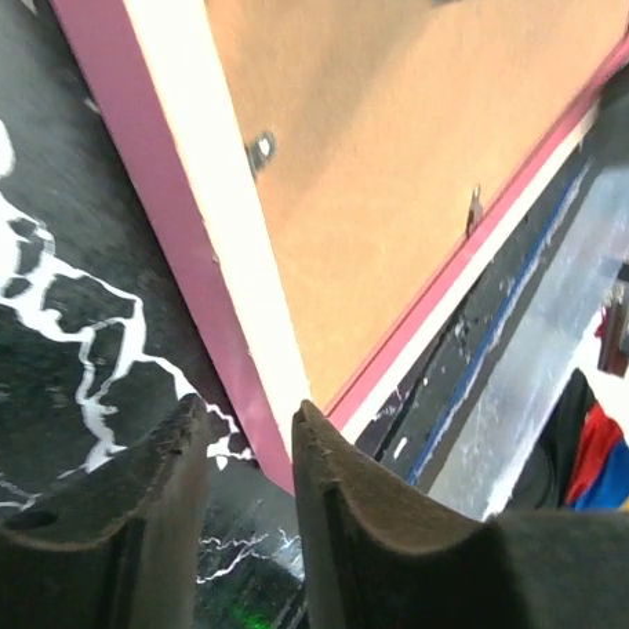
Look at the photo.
[request] In gripper-forward terms, how far away is the brown backing board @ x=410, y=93 from the tips?
[reply] 8.7 centimeters
[request] Is the brown backing board left or right of the robot hand?
[reply] Right
